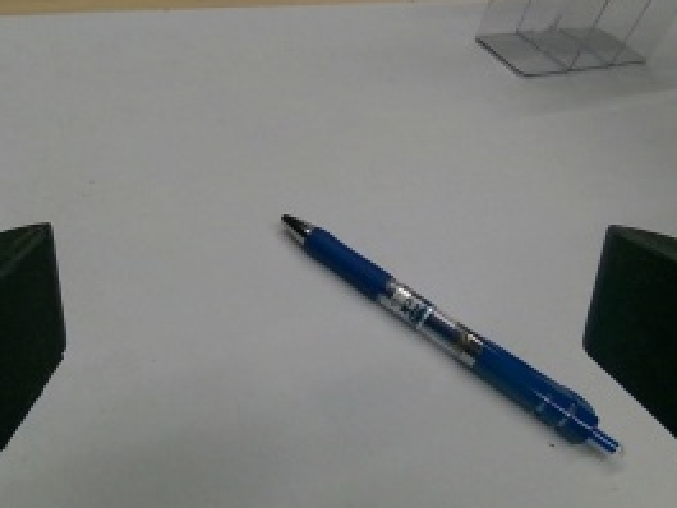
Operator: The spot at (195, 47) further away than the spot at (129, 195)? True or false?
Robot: True
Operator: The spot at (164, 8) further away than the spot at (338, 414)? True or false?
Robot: True
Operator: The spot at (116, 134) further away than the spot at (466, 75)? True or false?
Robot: False
